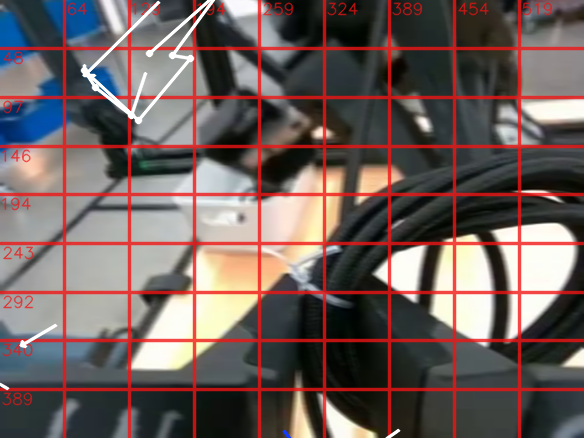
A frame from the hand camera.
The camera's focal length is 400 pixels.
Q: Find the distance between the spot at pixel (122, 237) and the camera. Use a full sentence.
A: Relative to the camera, the spot at pixel (122, 237) sits at a depth of 2.05 m.
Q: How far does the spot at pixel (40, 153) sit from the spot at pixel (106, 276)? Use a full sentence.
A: The Euclidean distance from the spot at pixel (106, 276) to the spot at pixel (40, 153) measures 2.16 m.
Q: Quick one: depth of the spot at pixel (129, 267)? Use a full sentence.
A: The camera sees the spot at pixel (129, 267) at a depth of 1.84 m.
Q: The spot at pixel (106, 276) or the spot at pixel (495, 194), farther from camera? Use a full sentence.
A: Of the spot at pixel (106, 276) and the spot at pixel (495, 194), the more remote from the camera is the spot at pixel (106, 276).
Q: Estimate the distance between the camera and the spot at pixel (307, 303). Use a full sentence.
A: The camera sees the spot at pixel (307, 303) at a depth of 0.09 m.
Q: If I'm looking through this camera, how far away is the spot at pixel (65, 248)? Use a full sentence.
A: The z-distance from the camera to the spot at pixel (65, 248) is 2.06 m.
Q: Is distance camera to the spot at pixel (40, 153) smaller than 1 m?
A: No
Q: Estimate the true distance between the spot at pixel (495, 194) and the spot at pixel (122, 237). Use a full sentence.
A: The segment joining the spot at pixel (495, 194) and the spot at pixel (122, 237) has a length of 2.19 m.
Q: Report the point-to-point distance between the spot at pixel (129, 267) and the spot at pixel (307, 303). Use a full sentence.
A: As the crow flies, the spot at pixel (129, 267) to the spot at pixel (307, 303) is 1.92 m.
